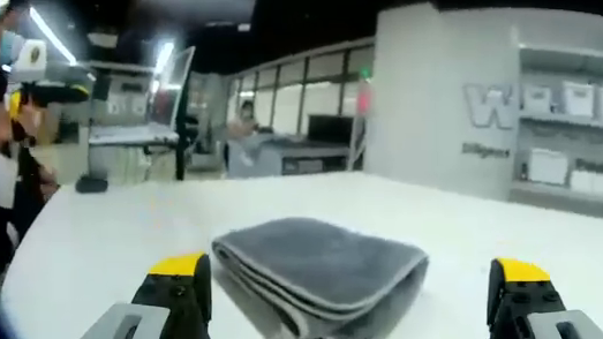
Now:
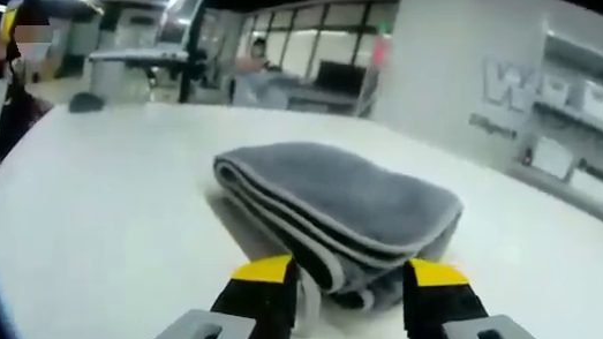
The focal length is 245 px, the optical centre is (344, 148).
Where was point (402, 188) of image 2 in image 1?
[367, 251]
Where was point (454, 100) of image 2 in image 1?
[443, 133]
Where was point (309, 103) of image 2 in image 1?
[302, 160]
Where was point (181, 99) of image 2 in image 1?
[177, 177]
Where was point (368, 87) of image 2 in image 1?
[357, 135]
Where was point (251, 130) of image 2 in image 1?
[244, 203]
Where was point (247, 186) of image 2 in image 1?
[239, 264]
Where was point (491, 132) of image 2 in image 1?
[484, 156]
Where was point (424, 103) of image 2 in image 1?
[414, 141]
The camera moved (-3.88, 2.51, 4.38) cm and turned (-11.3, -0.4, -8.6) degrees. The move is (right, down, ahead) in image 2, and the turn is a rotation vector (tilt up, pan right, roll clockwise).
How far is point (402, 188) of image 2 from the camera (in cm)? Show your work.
In image 1: (367, 251)
Lens distortion: too large to triangulate
Estimated depth ≈ 21.0 cm
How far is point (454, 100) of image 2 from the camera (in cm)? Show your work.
In image 1: (443, 133)
Lens distortion: too large to triangulate
Estimated depth ≈ 239.9 cm
